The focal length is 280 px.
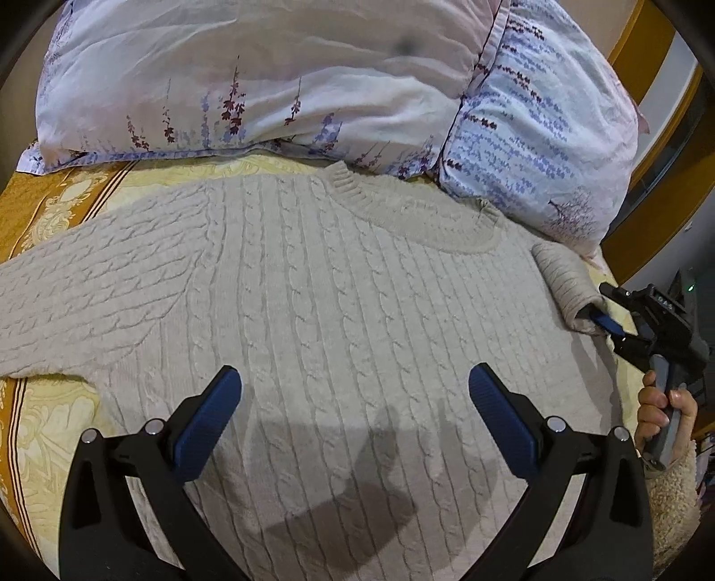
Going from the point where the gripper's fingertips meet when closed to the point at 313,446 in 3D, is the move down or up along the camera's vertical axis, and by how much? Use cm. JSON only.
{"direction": "down", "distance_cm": 4.3}

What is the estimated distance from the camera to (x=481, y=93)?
0.784 ft

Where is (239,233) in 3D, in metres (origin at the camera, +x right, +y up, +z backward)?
(-0.080, 0.040, -0.174)

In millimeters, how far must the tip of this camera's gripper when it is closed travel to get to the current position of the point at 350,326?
40

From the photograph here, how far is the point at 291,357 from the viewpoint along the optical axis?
14.5cm

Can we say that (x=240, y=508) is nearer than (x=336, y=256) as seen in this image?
Yes

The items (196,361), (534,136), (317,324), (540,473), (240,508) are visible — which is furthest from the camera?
(534,136)

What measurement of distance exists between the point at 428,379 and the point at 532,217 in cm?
29.1

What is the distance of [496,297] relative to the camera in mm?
228

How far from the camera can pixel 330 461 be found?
0.393ft

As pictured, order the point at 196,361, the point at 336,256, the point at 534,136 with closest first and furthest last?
the point at 196,361 → the point at 336,256 → the point at 534,136

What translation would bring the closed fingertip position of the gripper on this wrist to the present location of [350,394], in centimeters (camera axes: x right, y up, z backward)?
(-0.3, -2.1, -1.3)

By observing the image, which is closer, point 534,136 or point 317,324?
point 317,324

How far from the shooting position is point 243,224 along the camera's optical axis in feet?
0.590

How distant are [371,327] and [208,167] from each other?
20.8cm

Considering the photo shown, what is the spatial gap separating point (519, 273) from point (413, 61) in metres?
0.248

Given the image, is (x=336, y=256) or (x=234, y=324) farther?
(x=336, y=256)

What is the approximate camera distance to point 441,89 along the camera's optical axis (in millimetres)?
230

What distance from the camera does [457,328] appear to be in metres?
0.195

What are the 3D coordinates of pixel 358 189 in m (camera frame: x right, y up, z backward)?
(0.002, 0.094, -0.241)

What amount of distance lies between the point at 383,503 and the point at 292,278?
0.475ft

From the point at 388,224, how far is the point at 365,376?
0.134m

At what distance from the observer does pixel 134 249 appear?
0.468ft

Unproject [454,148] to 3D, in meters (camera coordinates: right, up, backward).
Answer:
(0.115, 0.168, -0.277)

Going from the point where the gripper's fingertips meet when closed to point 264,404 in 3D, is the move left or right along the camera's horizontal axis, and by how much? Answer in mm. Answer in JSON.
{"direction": "left", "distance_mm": 46}

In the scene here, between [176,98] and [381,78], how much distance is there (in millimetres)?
185

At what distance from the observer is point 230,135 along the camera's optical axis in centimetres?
20.2
